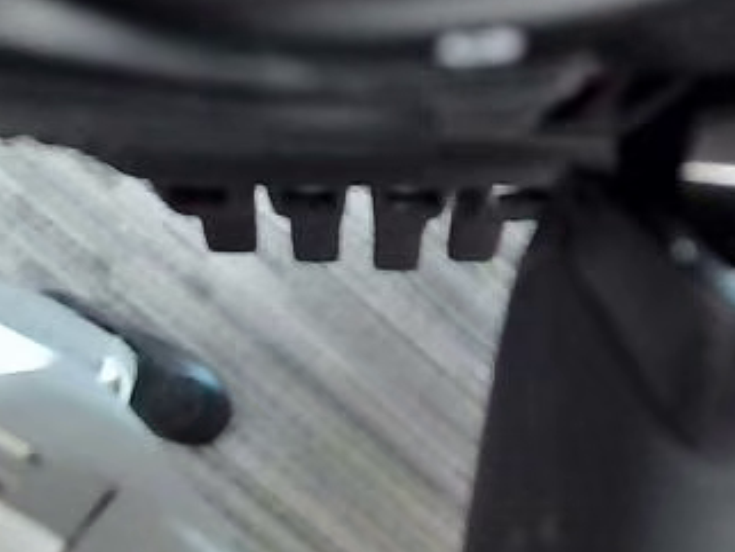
Is the distance from the camera to the spot at (328,534) greater than the distance to the spot at (349,159)? True or false?
=> true
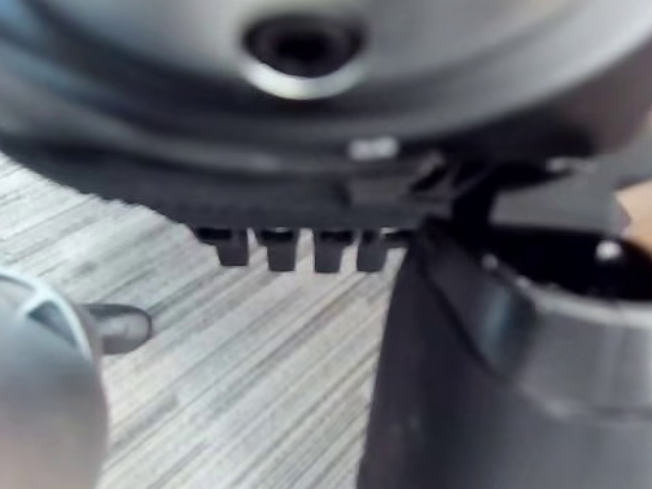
Is the distance from the camera to the spot at (311,415) greater than the distance to the spot at (358,284)? True or false?
=> false
